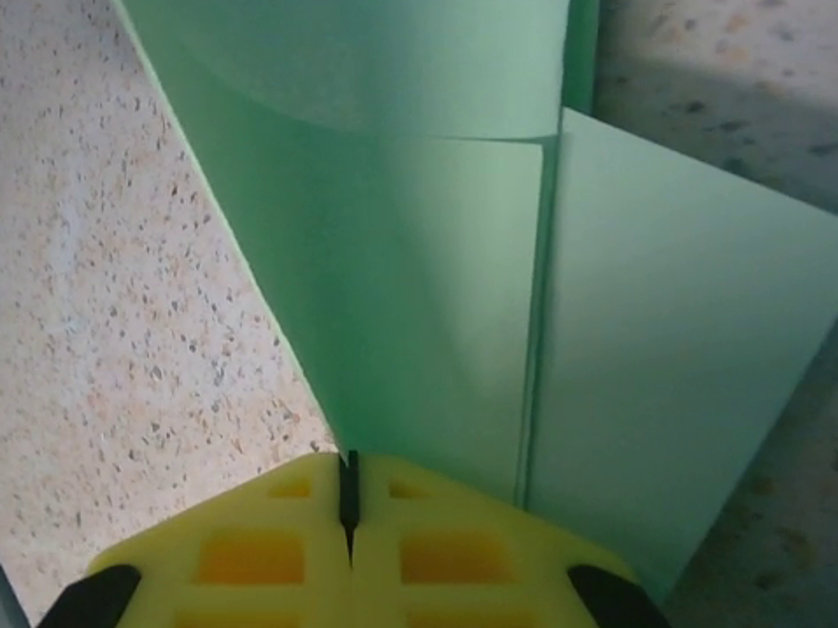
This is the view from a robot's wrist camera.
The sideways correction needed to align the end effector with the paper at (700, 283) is 3.7 centimetres to the right.
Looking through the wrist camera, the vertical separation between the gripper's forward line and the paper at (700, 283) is 3.6 centimetres up.
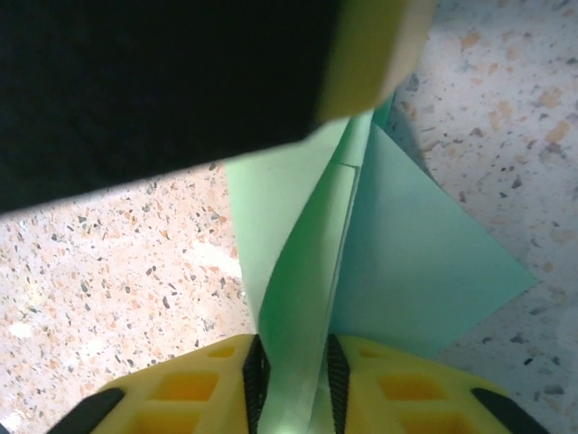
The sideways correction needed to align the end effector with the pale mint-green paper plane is 2.8 centimetres to the right.
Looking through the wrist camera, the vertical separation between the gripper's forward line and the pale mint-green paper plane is 2.4 centimetres up.
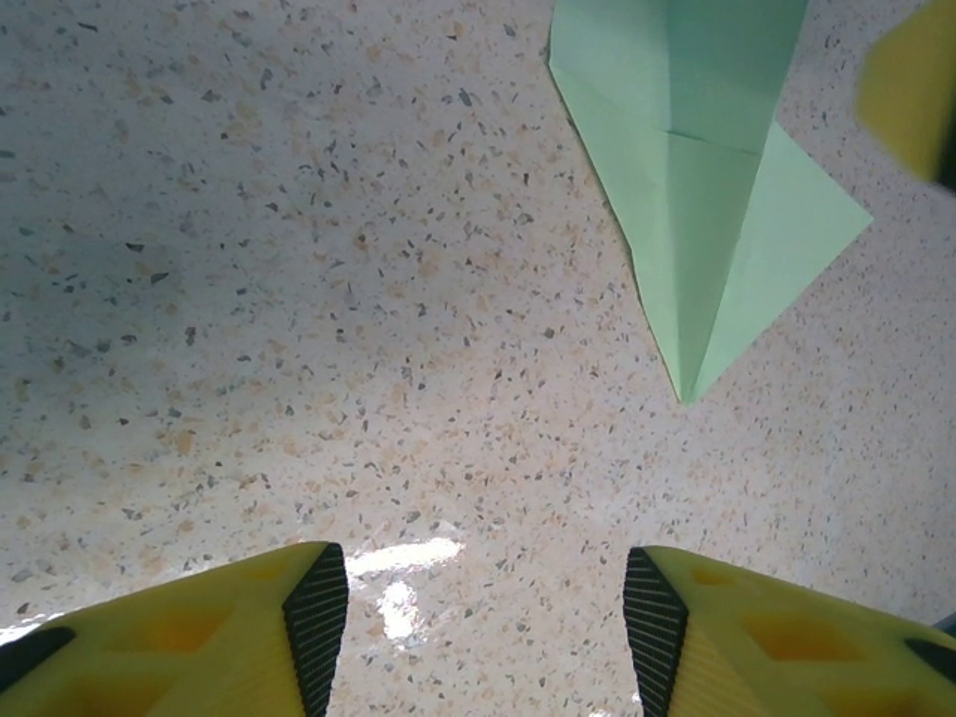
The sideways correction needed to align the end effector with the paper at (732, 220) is 9.8 centimetres to the right.
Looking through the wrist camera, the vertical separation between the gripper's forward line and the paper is 1.7 centimetres up.
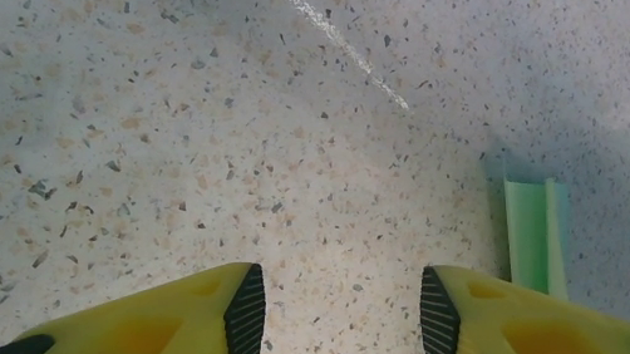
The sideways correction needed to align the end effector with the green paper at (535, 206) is 9.2 centimetres to the right.
